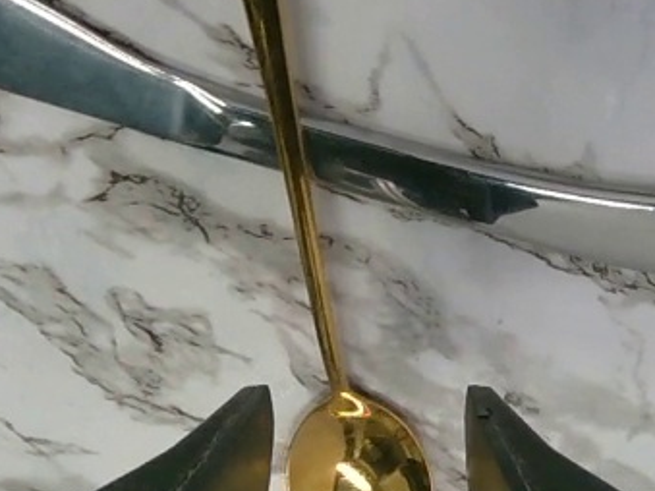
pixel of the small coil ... can't see any small coil
can see the silver knife ... yes
range to the spot at (x=4, y=53) ... 14.8 centimeters
gold spoon (x, y) ... (x=358, y=484)
